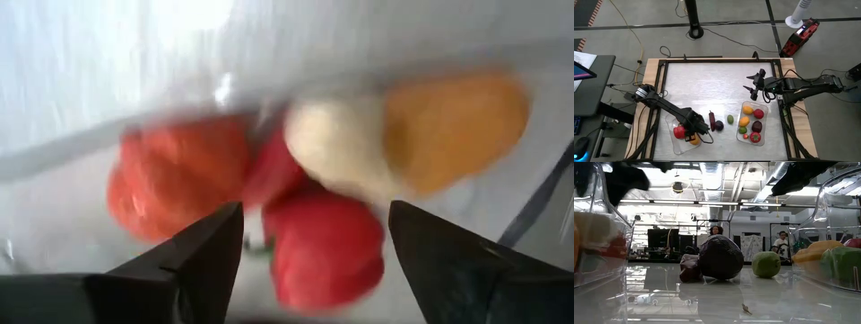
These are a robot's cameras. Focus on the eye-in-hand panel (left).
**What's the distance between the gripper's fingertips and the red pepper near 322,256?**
approx 72 millimetres

